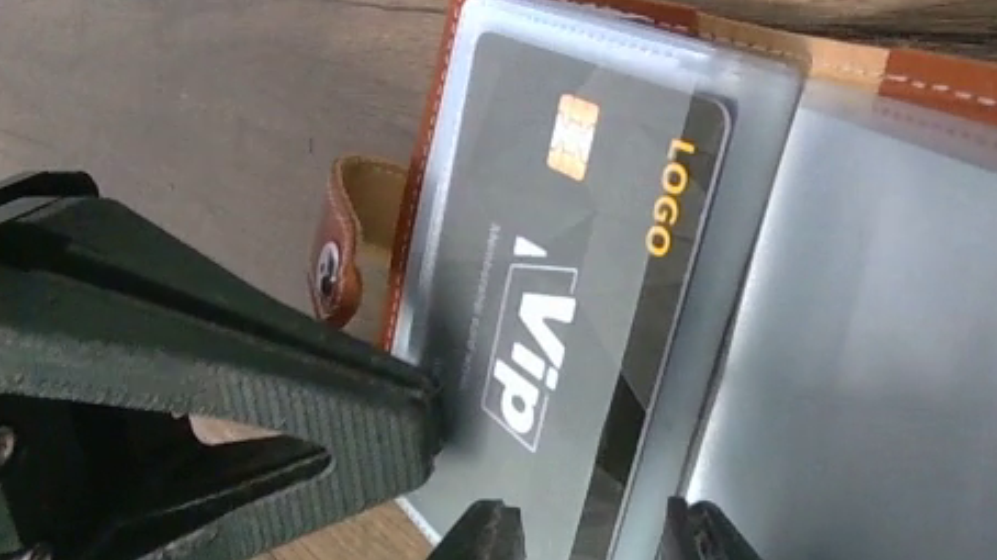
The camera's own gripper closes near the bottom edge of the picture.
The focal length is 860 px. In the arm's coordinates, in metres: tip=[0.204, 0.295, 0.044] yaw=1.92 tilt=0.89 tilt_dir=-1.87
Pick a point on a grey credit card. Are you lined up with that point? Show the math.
Grey credit card: at (587, 165)
Spot straight below the gripper: (759, 502)
Offset right in the picture ≈ -0.017 m
Offset up in the picture ≈ 0.047 m
Picture right, in the arm's axes = (cos(yaw), sin(yaw)) = (cos(1.92), sin(1.92)) = (-0.342, 0.940)
Picture up, in the arm's axes = (-sin(yaw), cos(yaw)) = (-0.940, -0.342)
Move = offset right × picture right + offset up × picture up = -0.017 × (-0.342, 0.940) + 0.047 × (-0.940, -0.342) = (-0.038, -0.032) m
Goal = tip + move = (0.204, 0.295) + (-0.038, -0.032) = (0.166, 0.263) m
Distance to move = √((-0.038)² + (-0.032)²) = 0.050 m
Lined up (within 0.02 m)? 0.050 ≥ 0.02, so no
